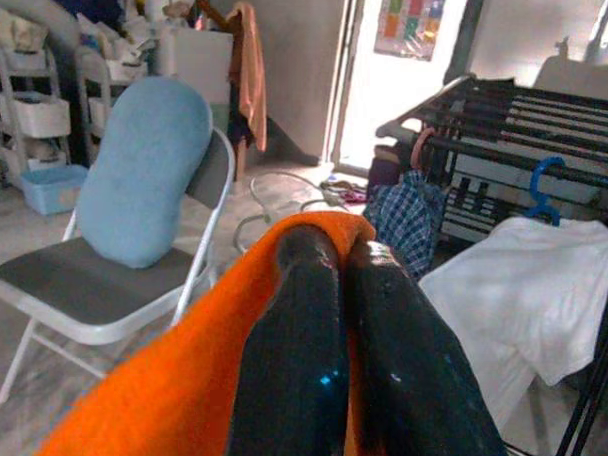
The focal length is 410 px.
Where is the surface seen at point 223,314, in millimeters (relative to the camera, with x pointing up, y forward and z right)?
(-20, 95, -19)

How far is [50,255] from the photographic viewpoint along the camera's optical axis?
967 mm

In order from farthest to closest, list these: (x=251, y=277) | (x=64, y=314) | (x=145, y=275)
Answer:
(x=145, y=275), (x=64, y=314), (x=251, y=277)

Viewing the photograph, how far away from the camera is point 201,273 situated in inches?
38.50

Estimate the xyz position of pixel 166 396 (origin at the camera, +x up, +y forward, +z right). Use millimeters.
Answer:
(-38, 91, -31)

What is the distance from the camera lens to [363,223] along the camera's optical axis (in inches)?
4.00

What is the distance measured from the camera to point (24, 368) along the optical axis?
1.12 m

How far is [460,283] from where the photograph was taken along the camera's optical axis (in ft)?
2.04

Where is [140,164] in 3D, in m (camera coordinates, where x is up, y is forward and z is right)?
(0.152, 0.964, -0.390)

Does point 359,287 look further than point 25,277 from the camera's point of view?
No

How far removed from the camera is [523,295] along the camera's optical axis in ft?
2.05

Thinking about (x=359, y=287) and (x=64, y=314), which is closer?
(x=359, y=287)

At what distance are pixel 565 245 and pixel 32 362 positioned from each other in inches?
52.30

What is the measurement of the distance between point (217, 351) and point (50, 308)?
0.89 m

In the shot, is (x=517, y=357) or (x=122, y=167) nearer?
(x=517, y=357)

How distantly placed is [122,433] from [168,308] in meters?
0.88

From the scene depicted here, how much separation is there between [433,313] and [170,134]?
0.97 m

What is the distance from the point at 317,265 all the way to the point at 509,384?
2.662ft

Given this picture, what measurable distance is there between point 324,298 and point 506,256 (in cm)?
63.2

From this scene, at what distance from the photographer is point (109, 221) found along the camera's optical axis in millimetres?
973

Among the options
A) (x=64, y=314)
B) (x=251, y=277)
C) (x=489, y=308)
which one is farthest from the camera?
(x=64, y=314)

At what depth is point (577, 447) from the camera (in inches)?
40.96

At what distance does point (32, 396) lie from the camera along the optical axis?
1045 millimetres
